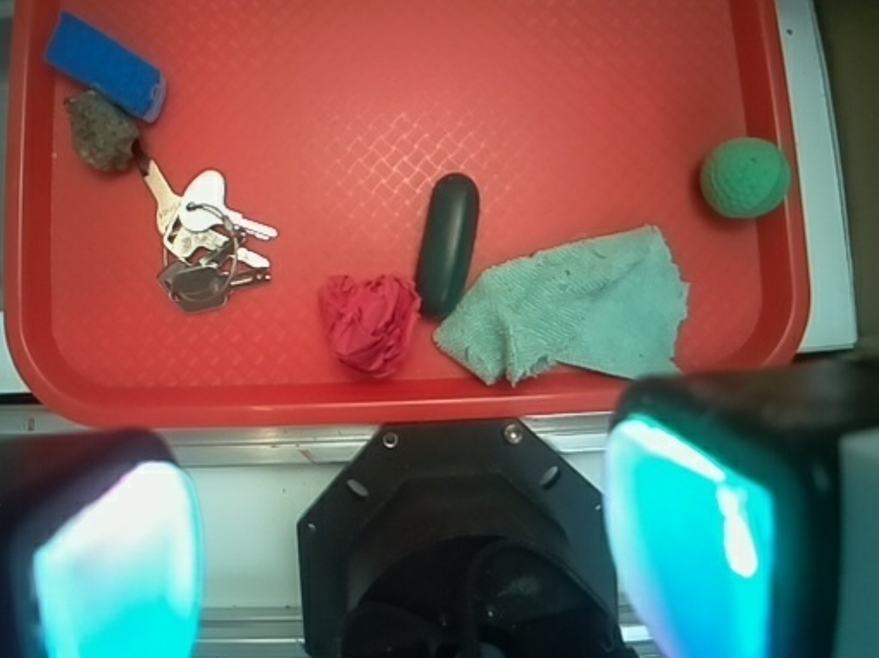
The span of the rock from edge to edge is 1.3 inches.
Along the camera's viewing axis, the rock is 10.6 inches out.
